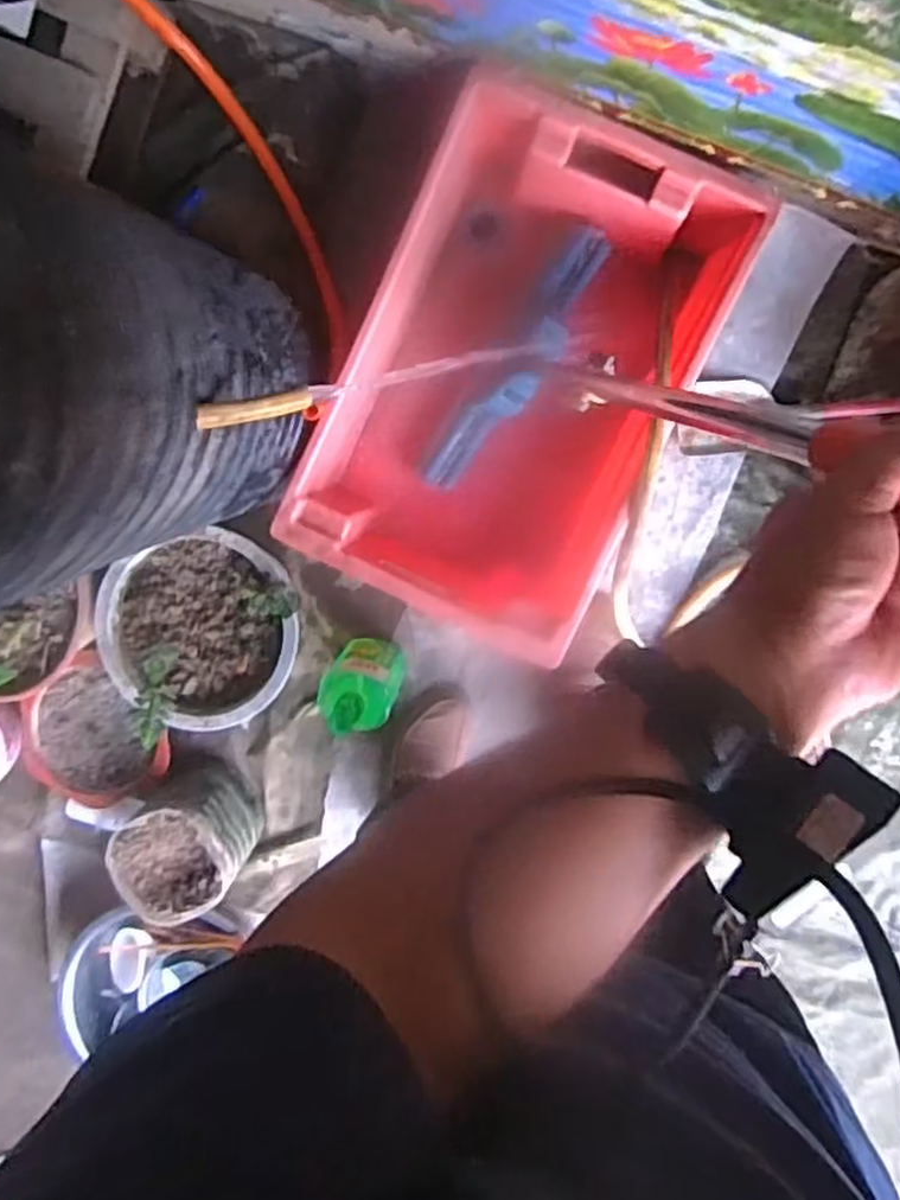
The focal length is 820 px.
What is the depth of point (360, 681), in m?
1.06
